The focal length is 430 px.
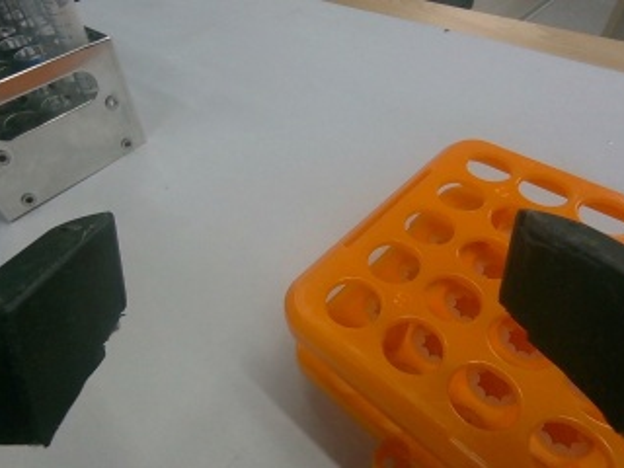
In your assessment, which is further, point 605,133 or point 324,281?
point 605,133

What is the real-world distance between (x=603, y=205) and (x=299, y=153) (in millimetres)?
164

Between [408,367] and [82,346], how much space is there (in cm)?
8.9

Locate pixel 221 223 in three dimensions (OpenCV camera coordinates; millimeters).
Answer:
(-51, -6, 233)

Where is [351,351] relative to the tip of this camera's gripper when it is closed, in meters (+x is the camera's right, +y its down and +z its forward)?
(0.011, 0.029, 0.014)

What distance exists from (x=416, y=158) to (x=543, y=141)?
7.9 centimetres

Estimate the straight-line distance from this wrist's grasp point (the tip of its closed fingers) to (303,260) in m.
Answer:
0.102

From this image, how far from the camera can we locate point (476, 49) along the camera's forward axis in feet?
1.162

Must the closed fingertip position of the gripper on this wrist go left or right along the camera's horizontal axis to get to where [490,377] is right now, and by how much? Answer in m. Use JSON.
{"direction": "right", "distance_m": 0.049}

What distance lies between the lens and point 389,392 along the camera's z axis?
120 millimetres

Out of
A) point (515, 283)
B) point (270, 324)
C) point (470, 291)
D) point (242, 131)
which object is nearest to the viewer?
point (515, 283)

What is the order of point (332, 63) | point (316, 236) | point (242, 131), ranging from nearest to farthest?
point (316, 236) → point (242, 131) → point (332, 63)

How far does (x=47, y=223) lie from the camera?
23.8 cm

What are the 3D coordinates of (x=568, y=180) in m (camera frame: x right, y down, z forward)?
(0.101, -0.021, 0.174)

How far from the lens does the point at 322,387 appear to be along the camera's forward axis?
0.153 metres

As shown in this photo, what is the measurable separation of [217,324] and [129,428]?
0.054 meters

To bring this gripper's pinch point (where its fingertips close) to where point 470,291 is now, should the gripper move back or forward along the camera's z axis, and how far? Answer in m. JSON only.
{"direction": "forward", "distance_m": 0.029}

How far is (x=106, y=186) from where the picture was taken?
0.258 metres

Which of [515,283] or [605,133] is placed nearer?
[515,283]

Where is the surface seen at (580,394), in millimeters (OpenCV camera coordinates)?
(71, 43, 118)

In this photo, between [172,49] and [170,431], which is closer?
[170,431]

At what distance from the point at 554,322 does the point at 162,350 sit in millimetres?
154

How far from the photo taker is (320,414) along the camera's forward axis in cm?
16.2

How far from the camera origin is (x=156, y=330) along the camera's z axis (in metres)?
0.189

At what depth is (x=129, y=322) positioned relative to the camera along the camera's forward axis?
0.629ft

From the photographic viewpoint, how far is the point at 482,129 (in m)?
0.281

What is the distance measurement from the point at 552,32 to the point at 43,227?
46.3 centimetres
